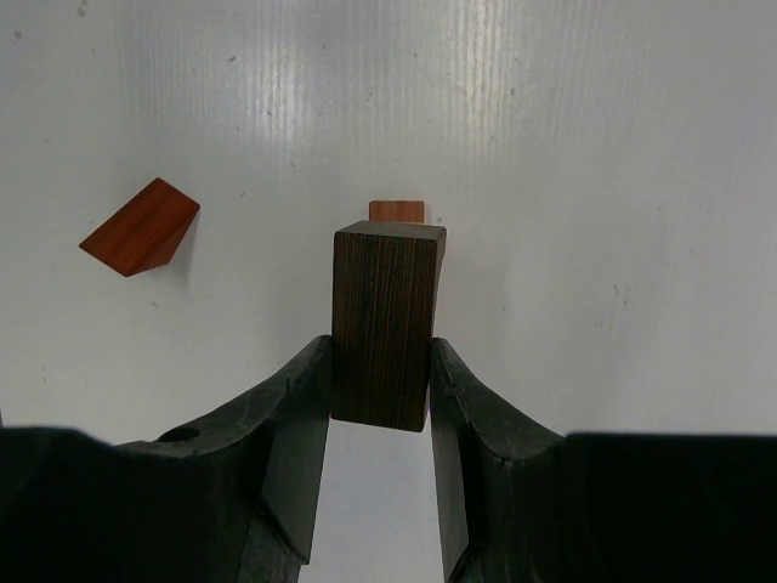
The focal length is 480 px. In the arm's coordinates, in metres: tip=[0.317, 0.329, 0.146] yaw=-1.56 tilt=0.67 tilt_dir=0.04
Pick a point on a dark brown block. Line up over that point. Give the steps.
Dark brown block: at (386, 261)
Going straight down, the gripper lands at: (381, 348)
Offset right in the image ≈ 0.002 m
Offset up in the image ≈ 0.029 m
Image right, in the arm's axes = (cos(yaw), sin(yaw)) = (cos(-1.56), sin(-1.56)) = (0.011, -1.000)
Image up, in the arm's axes = (-sin(yaw), cos(yaw)) = (1.000, 0.011)
Move = offset right × image right + offset up × image up = 0.002 × (0.011, -1.000) + 0.029 × (1.000, 0.011) = (0.029, -0.002) m
Target = tip + move = (0.317, 0.329) + (0.029, -0.002) = (0.346, 0.327) m
Distance to move = √(0.029² + (-0.002)²) = 0.029 m
Lined up before moving (within 0.02 m)? 0.029 ≥ 0.02, so no
